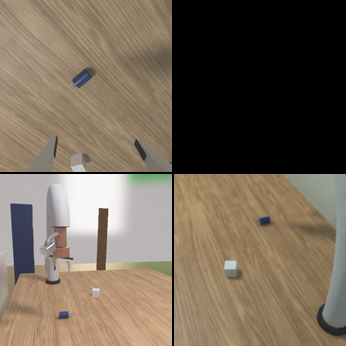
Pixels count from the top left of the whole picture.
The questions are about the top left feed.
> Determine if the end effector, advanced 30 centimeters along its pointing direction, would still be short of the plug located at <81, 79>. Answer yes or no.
No
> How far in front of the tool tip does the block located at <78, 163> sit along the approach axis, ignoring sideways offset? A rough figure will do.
Around 17 centimeters to go.
